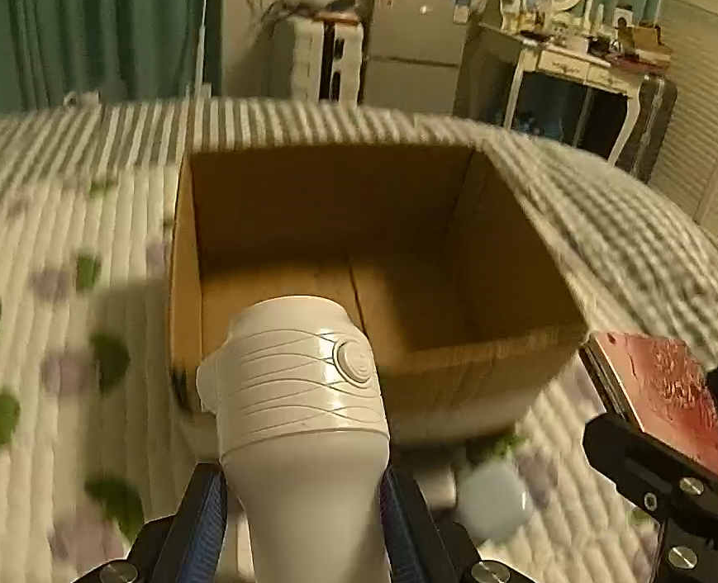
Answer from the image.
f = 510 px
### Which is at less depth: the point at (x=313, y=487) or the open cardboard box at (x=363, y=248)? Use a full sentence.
Between the point at (x=313, y=487) and the open cardboard box at (x=363, y=248), the lens is nearest to the point at (x=313, y=487).

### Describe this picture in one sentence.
A gripper holds a smooth white object with a round button in front of an open, empty cardboard box on a bed, with furniture and curtains in the background.

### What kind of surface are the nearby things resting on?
A bed with a floral quilted cover

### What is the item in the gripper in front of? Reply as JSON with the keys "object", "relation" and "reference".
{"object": "white item with a round button", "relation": "in front of", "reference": "open cardboard box"}

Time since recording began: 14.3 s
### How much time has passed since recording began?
14.3 s

